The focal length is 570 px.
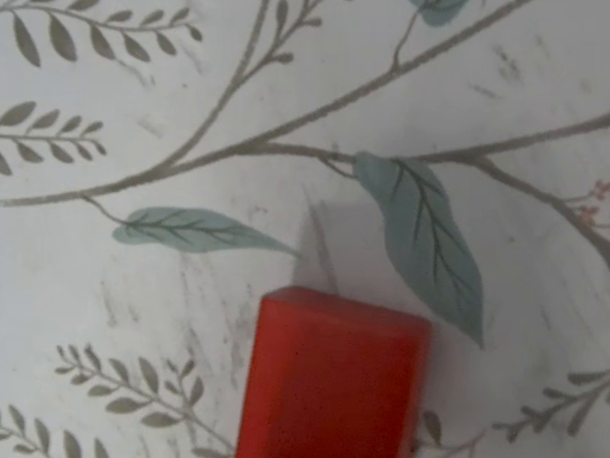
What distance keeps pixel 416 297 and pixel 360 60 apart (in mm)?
45

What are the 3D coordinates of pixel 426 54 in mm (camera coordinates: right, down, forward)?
(24, -32, 107)

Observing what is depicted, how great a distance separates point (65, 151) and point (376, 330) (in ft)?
0.268

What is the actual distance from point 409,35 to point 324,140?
0.085 feet

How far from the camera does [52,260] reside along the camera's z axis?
0.140 metres

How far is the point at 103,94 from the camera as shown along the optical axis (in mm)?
134

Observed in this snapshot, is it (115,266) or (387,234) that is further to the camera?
(115,266)

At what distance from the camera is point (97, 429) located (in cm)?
13.6

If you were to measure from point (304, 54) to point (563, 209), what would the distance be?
59 mm

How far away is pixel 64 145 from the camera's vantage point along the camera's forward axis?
0.453 ft

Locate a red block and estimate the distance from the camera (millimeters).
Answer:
(330, 444), 100 millimeters

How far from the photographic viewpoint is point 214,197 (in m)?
0.125

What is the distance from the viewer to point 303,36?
117mm

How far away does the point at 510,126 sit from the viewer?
10.2 cm

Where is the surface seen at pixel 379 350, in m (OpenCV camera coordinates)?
(0.013, 0.019, 0.096)

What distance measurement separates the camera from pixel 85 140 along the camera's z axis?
0.446ft

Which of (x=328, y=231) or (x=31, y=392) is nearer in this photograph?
(x=328, y=231)

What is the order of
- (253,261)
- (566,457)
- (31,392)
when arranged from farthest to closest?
(31,392) > (253,261) > (566,457)
